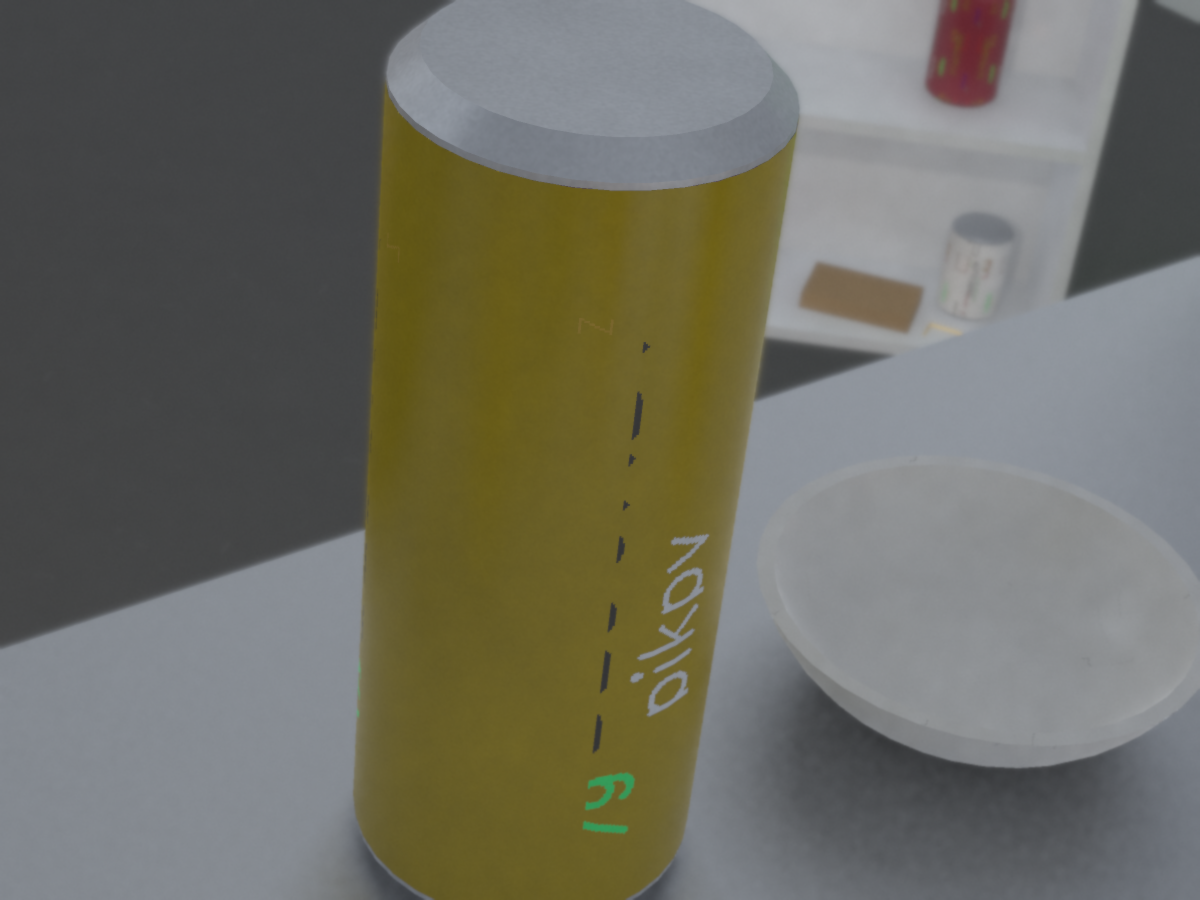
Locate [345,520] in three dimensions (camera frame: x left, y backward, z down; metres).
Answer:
(0.256, -2.299, 0.071)

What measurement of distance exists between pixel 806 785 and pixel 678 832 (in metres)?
0.034

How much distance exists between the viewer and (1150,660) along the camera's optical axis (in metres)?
0.395

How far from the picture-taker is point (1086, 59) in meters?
2.573

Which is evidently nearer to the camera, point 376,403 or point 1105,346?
point 376,403

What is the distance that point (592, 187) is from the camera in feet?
0.886

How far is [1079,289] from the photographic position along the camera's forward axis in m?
2.825

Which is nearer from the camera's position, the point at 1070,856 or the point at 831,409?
the point at 1070,856

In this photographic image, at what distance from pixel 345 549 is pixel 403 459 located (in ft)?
0.382

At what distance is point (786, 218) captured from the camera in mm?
2785

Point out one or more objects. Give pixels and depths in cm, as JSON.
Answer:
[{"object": "can", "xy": [558, 432], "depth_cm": 29.0}]

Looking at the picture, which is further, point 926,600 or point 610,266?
point 926,600

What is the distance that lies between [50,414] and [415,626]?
2156 mm

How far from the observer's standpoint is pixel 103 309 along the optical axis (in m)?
2.577

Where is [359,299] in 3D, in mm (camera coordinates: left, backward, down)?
(279, -2646, -175)

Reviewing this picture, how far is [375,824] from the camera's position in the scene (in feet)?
1.135

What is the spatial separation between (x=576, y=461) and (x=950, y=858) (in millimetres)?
115

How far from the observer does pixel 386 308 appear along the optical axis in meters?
0.299
